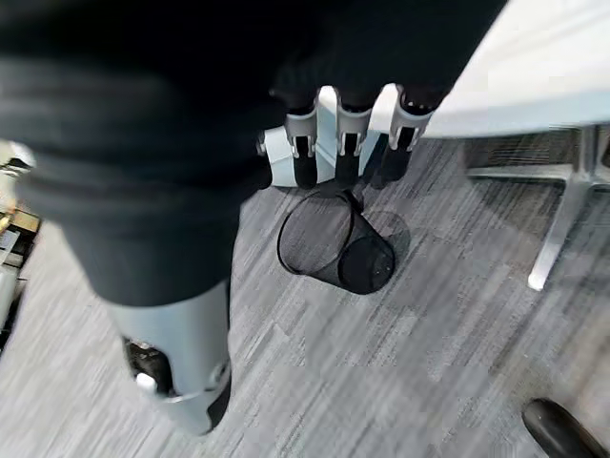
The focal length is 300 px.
The distance from the camera to the point at (480, 374) comes out to 594 millimeters.
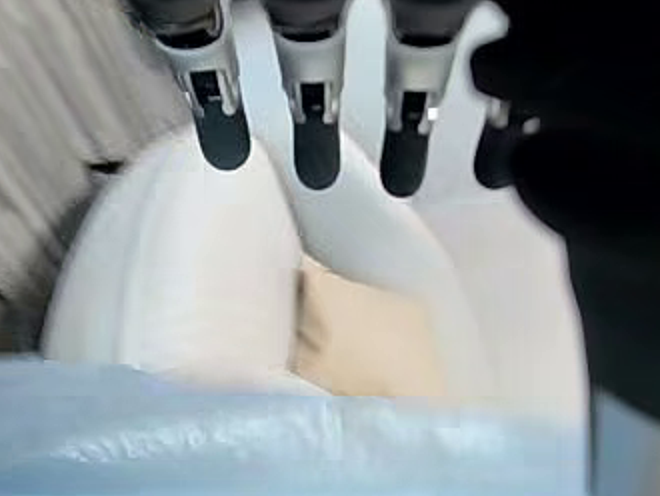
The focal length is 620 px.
The distance from the camera to the point at (17, 45) comes out to 1105 millimeters.
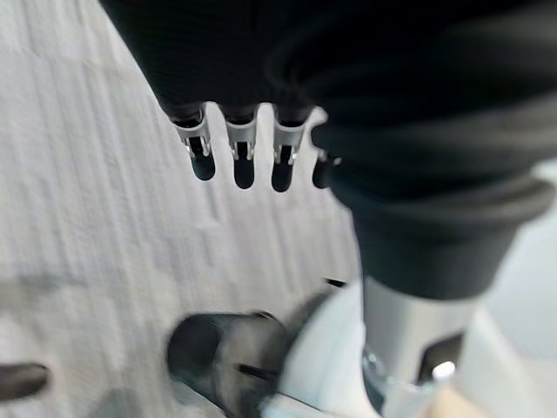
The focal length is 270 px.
The distance from the camera to the point at (148, 306) comes out to 605 millimeters.
